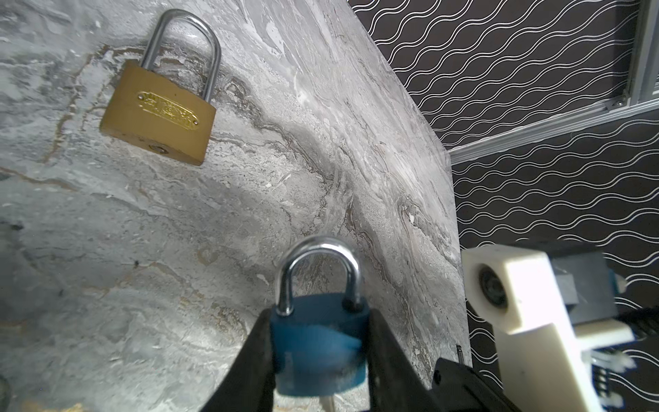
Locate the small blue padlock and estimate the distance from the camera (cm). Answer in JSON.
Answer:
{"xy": [319, 350], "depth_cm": 7.8}

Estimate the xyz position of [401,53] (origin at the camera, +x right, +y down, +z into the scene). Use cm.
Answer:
(17.9, -30.0, 53.2)

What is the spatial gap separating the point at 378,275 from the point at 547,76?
0.609 m

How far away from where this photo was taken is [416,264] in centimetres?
42.0

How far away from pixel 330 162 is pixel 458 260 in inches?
19.85

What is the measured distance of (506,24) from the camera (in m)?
0.460

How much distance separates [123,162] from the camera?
14.4cm

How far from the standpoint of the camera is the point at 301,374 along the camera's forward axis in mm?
79

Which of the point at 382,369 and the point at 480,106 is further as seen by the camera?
the point at 480,106

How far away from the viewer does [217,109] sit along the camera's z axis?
0.644ft

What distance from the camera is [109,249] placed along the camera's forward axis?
5.19 inches

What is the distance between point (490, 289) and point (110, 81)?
245 millimetres

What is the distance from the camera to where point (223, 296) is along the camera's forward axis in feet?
0.561

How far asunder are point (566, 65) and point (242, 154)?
0.718 meters

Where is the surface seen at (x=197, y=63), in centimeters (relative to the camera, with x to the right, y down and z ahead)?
(-10.5, -10.0, 19.1)

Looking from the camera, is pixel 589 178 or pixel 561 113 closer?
pixel 589 178

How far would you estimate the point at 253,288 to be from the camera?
0.620ft

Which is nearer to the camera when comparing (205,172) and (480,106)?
(205,172)
